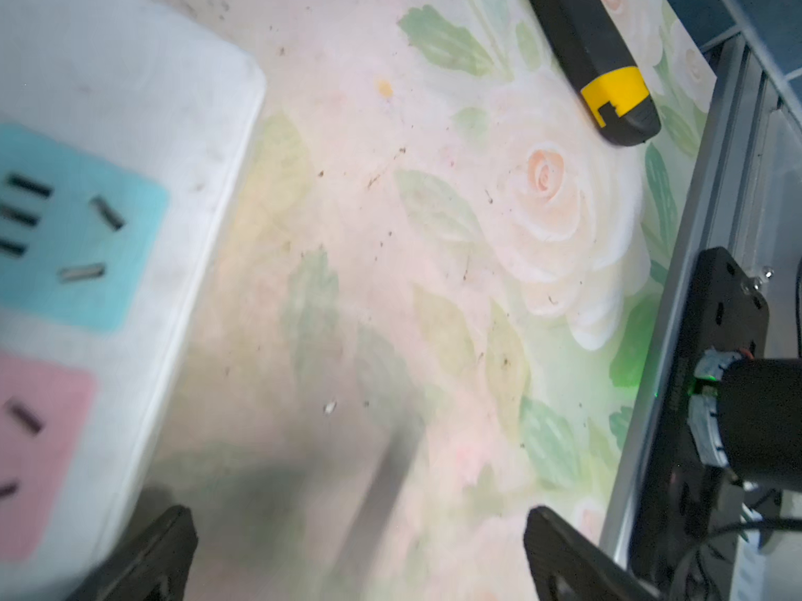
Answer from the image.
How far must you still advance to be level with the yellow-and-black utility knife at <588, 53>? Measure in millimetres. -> 161 mm along the approach axis.
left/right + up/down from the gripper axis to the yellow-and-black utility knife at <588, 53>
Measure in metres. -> It's 0.120 m right and 0.117 m up.
